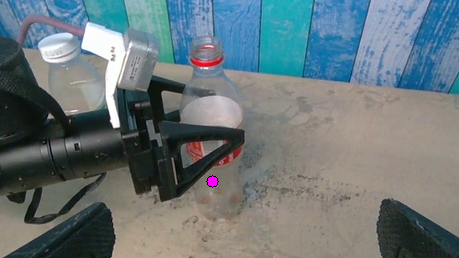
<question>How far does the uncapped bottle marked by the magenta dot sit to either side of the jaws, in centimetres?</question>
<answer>3.6 centimeters left.</answer>
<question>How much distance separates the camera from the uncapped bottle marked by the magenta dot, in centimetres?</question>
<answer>35.4 centimeters.</answer>
